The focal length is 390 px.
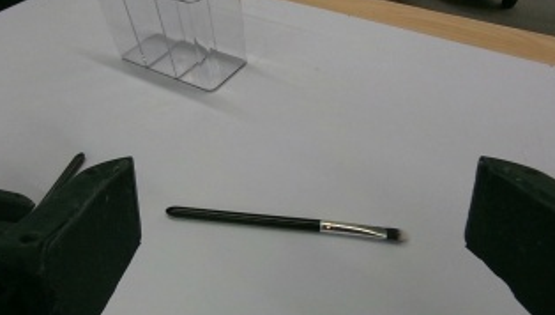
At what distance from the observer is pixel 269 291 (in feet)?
0.719

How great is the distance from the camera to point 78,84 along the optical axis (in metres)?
0.366

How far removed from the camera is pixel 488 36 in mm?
427

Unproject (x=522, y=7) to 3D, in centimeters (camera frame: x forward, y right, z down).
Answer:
(164.2, 104.4, -63.8)

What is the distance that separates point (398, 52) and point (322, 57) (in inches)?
2.93

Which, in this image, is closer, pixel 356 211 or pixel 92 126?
pixel 356 211

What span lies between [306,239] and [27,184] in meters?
0.210

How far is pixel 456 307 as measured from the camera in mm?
209

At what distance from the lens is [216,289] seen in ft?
0.725

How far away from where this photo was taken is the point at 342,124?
31.0 centimetres

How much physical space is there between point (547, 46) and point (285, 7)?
0.936ft

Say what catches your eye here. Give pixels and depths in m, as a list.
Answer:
- organiser (168, 13): 0.302 m
- free brush (283, 223): 0.246 m

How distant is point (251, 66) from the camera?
37.3cm

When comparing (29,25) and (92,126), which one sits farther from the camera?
(29,25)

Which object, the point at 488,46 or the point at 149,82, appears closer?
the point at 149,82

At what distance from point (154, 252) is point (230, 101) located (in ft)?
0.492

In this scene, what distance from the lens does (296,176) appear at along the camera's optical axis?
0.906ft

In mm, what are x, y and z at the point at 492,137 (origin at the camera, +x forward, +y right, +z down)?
(294, 163, -16)
